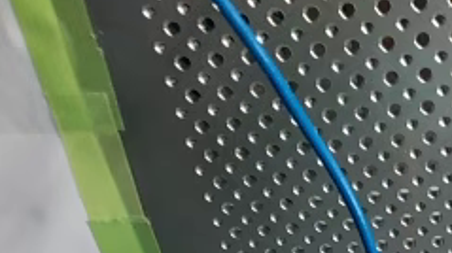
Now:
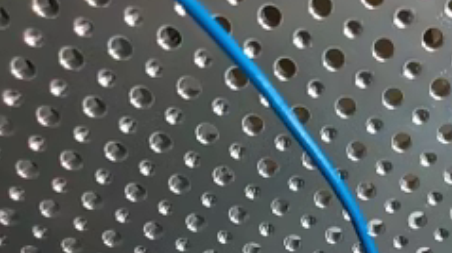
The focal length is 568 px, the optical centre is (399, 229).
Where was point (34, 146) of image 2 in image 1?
[274, 105]
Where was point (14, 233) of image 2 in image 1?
[242, 164]
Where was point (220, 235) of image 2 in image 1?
[383, 181]
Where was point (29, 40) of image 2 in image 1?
[291, 34]
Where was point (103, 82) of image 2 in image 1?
[333, 67]
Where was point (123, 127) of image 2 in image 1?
[338, 99]
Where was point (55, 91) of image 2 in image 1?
[299, 70]
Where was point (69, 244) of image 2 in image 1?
[277, 176]
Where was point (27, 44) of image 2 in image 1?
[290, 36]
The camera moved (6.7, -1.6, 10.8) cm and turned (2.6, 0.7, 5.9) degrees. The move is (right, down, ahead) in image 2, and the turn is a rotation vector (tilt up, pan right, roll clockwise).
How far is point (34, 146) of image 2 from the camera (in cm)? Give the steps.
In image 1: (274, 105)
Lens distortion: small
Without the rotation = (274, 105) rotated by (-2.6, -0.7, -5.9) degrees = (257, 145)
Disparity in x = 257 - 34 = 223 px
Pixels from centre = 257 - 399 = -142 px
Depth = (focal length · move right - pixels from centre · move ahead) / disparity = (568 · 6.7 - (-142) · 10.8) / 223 = (3805.6 - (-1533.6)) / 223 = 5339.2 / 223 = 23.9 cm
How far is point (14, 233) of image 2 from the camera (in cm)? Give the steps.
In image 1: (242, 164)
Lens distortion: small
Without the rotation = (242, 164) rotated by (-2.6, -0.7, -5.9) degrees = (231, 207)
Disparity in x = 231 - 14 = 217 px
Pixels from centre = 231 - 399 = -168 px
Depth = (focal length · move right - pixels from centre · move ahead) / disparity = (568 · 6.7 - (-168) · 10.8) / 217 = (3805.6 - (-1814.4)) / 217 = 5620 / 217 = 25.9 cm
